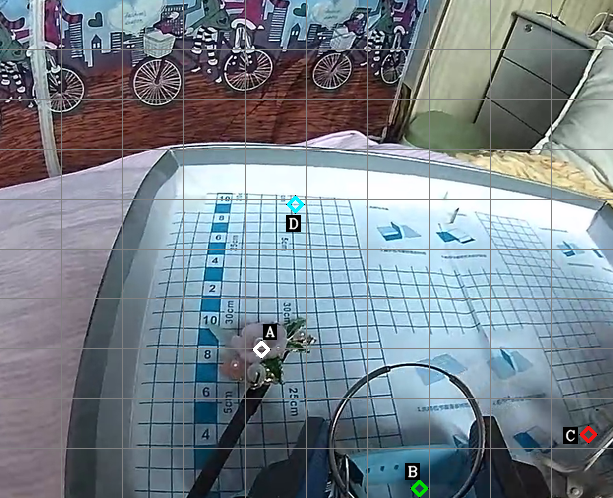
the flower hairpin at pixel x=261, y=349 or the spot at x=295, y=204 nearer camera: The flower hairpin at pixel x=261, y=349
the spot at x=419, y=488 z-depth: 142 millimeters
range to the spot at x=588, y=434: 165 millimeters
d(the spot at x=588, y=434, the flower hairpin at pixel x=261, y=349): 172 millimeters
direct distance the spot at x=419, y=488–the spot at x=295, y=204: 189 millimeters
